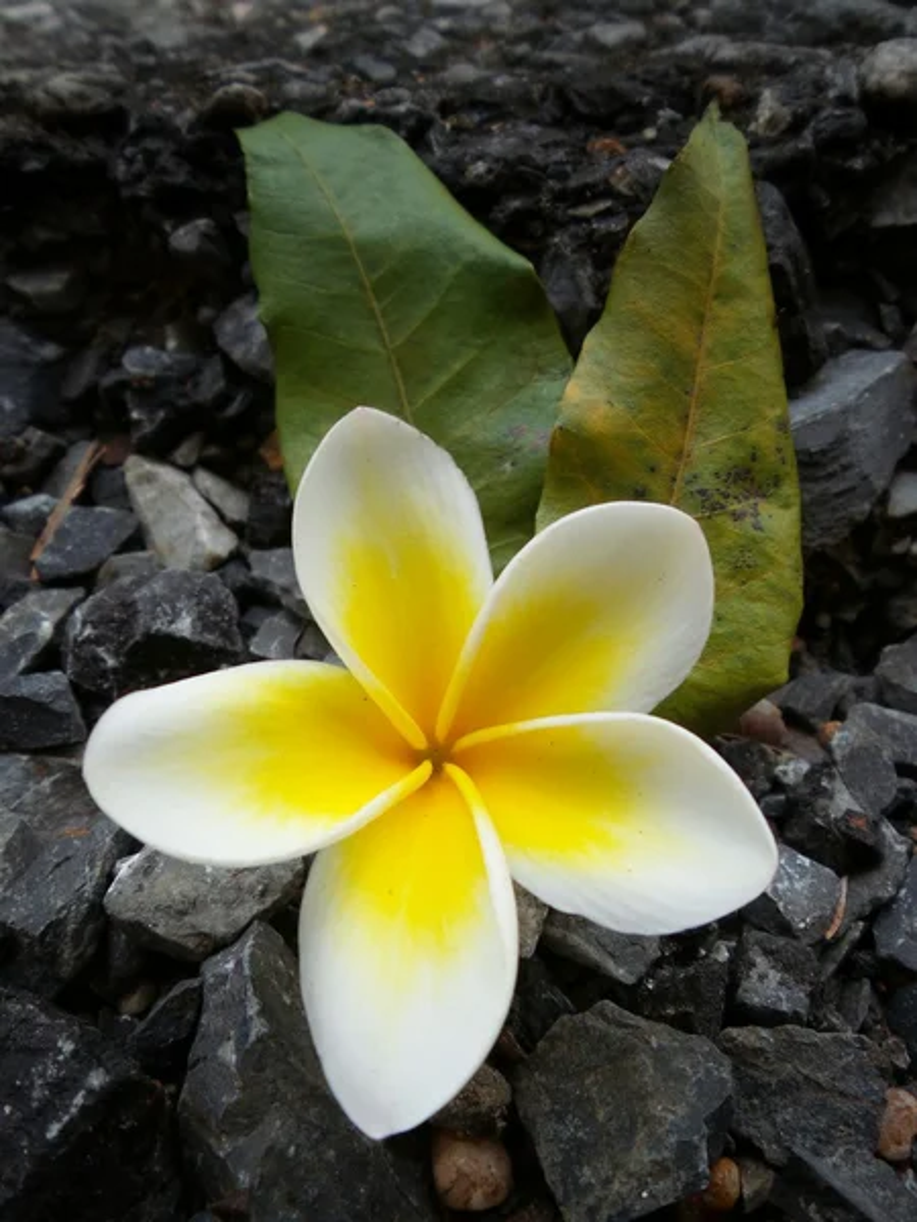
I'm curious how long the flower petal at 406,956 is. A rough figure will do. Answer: about 35mm
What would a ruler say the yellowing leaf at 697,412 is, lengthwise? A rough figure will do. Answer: about 72mm
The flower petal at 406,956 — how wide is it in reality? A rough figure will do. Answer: about 20mm
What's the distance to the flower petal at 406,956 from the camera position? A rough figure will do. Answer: about 163mm
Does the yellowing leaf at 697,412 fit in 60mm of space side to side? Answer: yep
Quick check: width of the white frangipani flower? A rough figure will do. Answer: about 62mm
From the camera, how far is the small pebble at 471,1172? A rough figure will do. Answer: about 178mm
